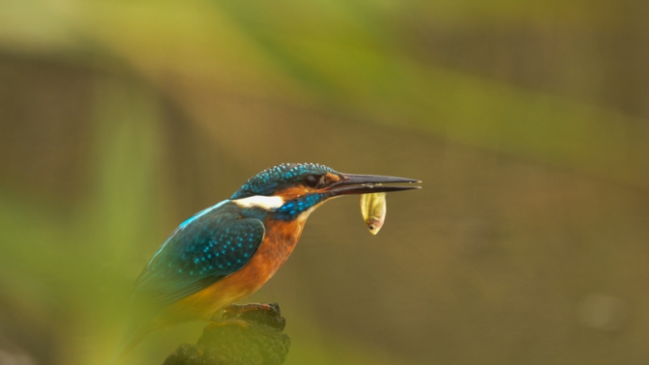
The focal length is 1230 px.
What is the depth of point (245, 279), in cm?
55.1
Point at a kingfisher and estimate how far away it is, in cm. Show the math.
Location: (236, 244)
Opposite edges: (115, 351), (404, 178)
Span in the image = √((404 − 115)² + (351 − 178)²) = 337 px
Physical span ≈ 15.0 cm
Depth = focal length × physical span / span in the image = 1230 × 15.0 / 337 = 54.7 cm
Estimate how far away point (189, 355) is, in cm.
45.8
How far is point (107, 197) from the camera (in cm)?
35.4
